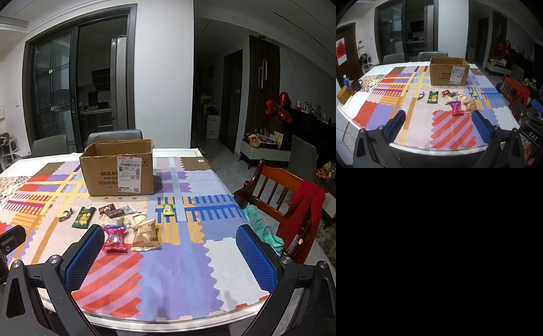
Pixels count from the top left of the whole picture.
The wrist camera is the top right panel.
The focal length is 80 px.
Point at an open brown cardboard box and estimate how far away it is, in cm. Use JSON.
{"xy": [449, 72], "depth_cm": 46.3}
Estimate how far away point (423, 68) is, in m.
0.76
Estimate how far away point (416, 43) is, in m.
3.08
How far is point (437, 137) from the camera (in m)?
0.27
